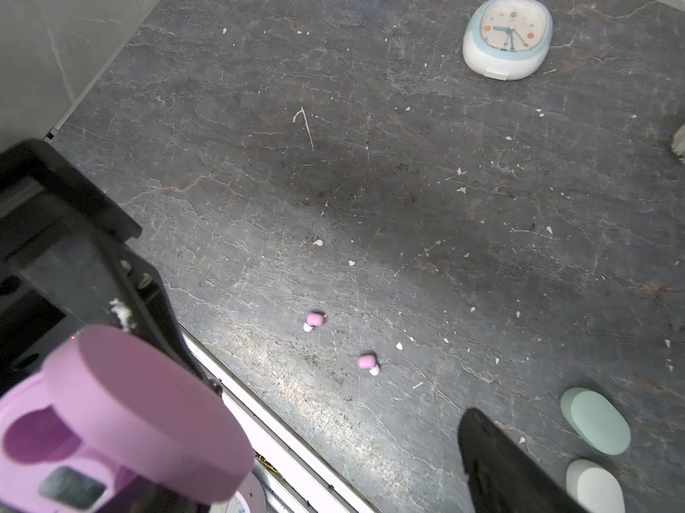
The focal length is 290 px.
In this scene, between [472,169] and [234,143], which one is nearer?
[472,169]

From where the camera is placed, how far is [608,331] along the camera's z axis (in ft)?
1.054

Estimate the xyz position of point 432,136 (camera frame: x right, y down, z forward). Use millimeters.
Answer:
(122, -154, 392)

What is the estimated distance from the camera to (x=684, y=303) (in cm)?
31.6

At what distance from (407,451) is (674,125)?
491 millimetres

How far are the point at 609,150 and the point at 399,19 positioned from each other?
0.334 m

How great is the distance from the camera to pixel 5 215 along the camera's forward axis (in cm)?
8.6

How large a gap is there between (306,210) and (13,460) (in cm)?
34.1

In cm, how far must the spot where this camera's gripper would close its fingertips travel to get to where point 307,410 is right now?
28.7

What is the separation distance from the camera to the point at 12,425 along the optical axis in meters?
0.077

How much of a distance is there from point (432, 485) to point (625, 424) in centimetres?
20.2

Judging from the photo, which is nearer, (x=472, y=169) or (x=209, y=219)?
(x=472, y=169)

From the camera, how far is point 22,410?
7.7 cm

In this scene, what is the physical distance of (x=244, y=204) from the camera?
16.23 inches

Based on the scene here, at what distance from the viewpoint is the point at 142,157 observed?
453 mm

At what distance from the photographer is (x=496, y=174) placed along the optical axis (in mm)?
371

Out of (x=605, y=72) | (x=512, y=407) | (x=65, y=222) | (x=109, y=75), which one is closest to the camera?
(x=65, y=222)

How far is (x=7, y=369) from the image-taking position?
0.351 feet

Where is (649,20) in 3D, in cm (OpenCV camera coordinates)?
(40.6, -29.2, 37.9)

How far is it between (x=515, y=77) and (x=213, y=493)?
485 millimetres

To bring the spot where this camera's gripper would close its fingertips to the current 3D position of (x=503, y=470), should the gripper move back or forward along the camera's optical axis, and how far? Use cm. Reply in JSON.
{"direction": "back", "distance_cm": 2.5}

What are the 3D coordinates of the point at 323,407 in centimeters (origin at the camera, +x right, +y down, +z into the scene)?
(-2.3, 17.1, 34.7)

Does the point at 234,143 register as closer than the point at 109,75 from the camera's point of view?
Yes

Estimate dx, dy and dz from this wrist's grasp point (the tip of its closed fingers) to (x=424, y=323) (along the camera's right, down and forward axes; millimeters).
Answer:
(99, 26, 255)

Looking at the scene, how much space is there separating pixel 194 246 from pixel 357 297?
0.794ft

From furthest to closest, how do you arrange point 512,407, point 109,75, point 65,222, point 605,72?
1. point 109,75
2. point 605,72
3. point 512,407
4. point 65,222

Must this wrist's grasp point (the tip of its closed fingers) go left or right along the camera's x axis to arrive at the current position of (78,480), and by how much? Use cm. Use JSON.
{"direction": "left", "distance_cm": 7.8}
